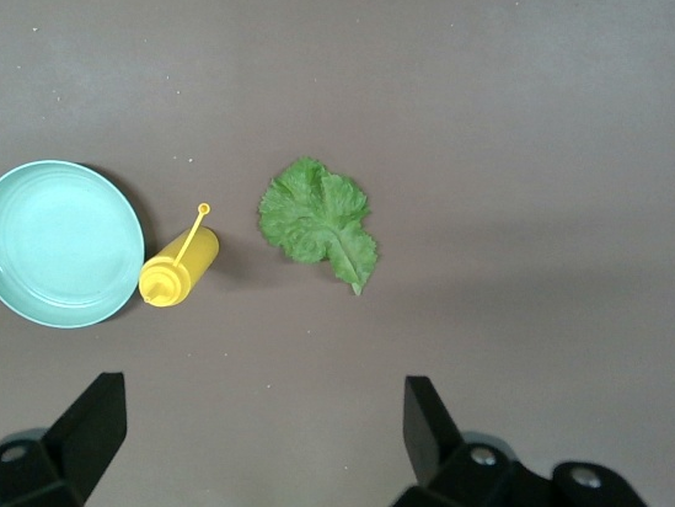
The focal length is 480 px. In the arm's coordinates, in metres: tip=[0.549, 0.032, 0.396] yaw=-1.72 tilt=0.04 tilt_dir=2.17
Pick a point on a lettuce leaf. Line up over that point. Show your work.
Lettuce leaf: at (312, 208)
Going straight down, the gripper lands at: (297, 217)
Offset right in the picture ≈ 0.018 m
Offset up in the picture ≈ 0.011 m
Picture right, in the arm's axes = (cos(yaw), sin(yaw)) = (cos(-1.72), sin(-1.72)) = (-0.149, -0.989)
Picture up, in the arm's axes = (-sin(yaw), cos(yaw)) = (0.989, -0.149)
Move = offset right × picture right + offset up × picture up = 0.018 × (-0.149, -0.989) + 0.011 × (0.989, -0.149) = (0.008, -0.019) m
New position = tip + move = (0.549, 0.032) + (0.008, -0.019) = (0.557, 0.013) m
Length of the move = √(0.008² + (-0.019)²) = 0.021 m
Lined up before moving (within 0.02 m)? 0.021 ≥ 0.02, so no
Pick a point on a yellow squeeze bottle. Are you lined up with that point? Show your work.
Yellow squeeze bottle: at (172, 272)
Going straight down, the gripper lands at: (297, 217)
Offset right in the picture ≈ -0.105 m
Offset up in the picture ≈ -0.026 m
Picture right, in the arm's axes = (cos(yaw), sin(yaw)) = (cos(-1.72), sin(-1.72)) = (-0.149, -0.989)
Picture up, in the arm's axes = (-sin(yaw), cos(yaw)) = (0.989, -0.149)
Move = offset right × picture right + offset up × picture up = -0.105 × (-0.149, -0.989) + (-0.026) × (0.989, -0.149) = (-0.010, 0.108) m
New position = tip + move = (0.549, 0.032) + (-0.010, 0.108) = (0.539, 0.140) m
Length of the move = √((-0.010)² + 0.108²) = 0.108 m
Lined up (within 0.02 m)? 0.108 ≥ 0.02, so no
